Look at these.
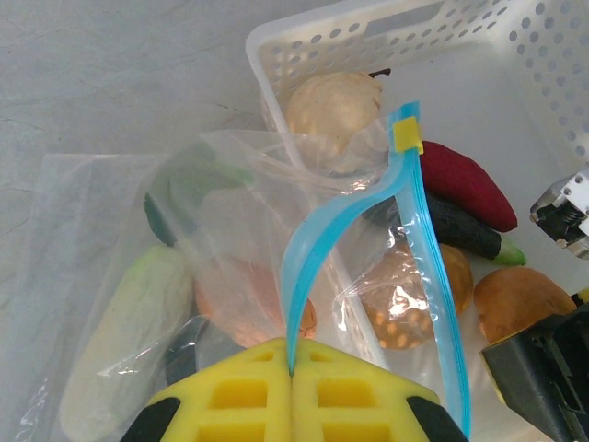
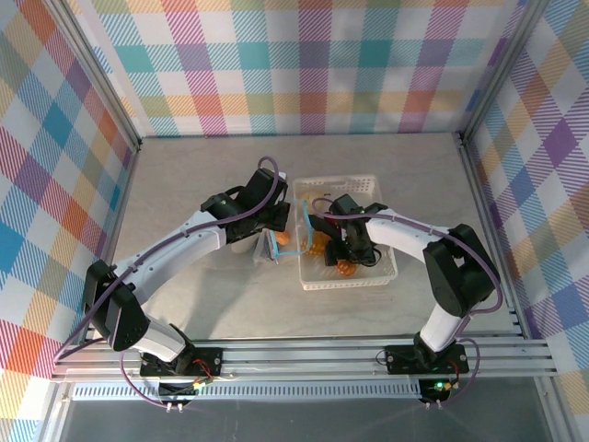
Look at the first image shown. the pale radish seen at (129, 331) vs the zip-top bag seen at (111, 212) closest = the pale radish
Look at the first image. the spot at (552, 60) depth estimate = 30 cm
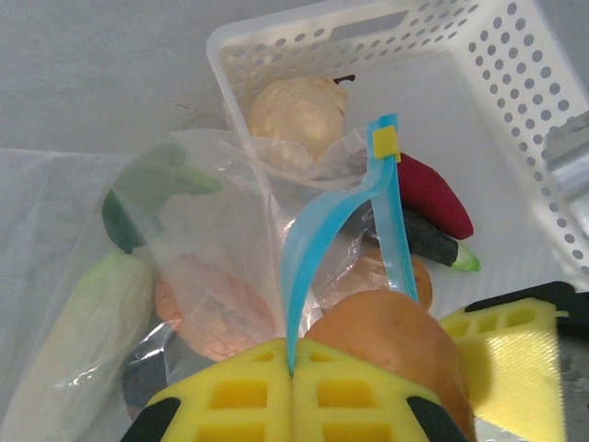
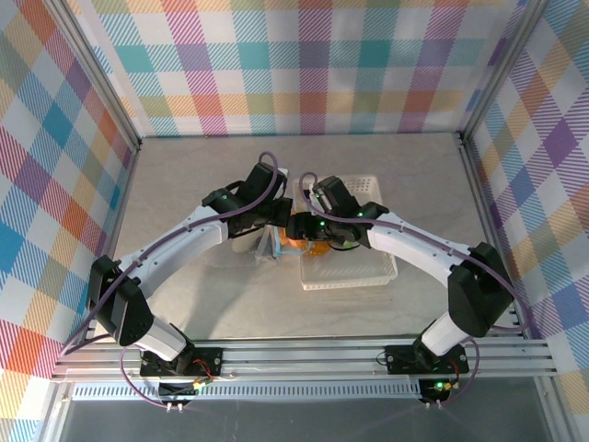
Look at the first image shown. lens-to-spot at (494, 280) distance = 25 cm
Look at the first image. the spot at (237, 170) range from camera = 27 cm
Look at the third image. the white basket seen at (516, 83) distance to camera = 31 cm
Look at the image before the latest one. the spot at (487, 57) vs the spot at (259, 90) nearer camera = the spot at (259, 90)
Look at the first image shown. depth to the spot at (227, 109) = 31 cm
